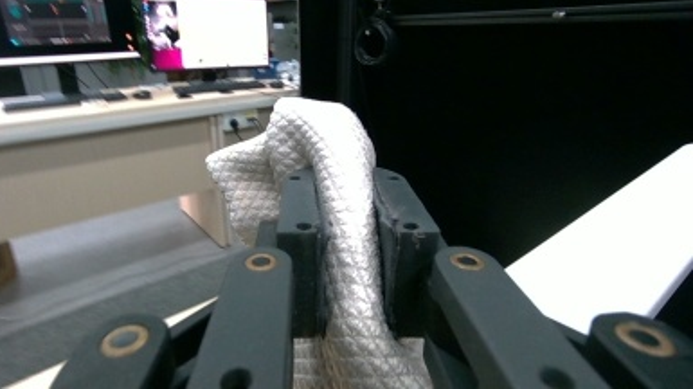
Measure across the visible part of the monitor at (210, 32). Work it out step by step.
Actual span ≈ 58.4 cm
Endpoints: (146, 32), (267, 32)
Span in the image = 267 − 146 = 121 px
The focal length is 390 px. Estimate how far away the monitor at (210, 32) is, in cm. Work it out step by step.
Distance = focal length × actual span ÷ span in the image = 390 × 58.4 ÷ 121 = 188.2 cm
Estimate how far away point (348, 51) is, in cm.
153.7
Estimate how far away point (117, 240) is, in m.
2.03
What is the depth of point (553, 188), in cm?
115.8
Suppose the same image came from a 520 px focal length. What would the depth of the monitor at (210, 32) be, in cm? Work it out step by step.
Distance = focal length × actual span ÷ span in the image = 520 × 58.4 ÷ 121 = 251.0 cm
